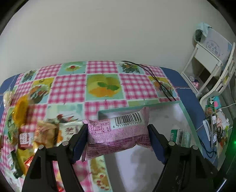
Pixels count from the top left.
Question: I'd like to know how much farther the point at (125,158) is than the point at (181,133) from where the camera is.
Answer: 38 millimeters

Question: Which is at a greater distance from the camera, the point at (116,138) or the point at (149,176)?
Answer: the point at (149,176)

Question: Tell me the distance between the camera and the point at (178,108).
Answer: 280 millimeters

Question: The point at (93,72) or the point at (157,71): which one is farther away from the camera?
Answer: the point at (157,71)

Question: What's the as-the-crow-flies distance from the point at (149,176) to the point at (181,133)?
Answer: 123 millimeters

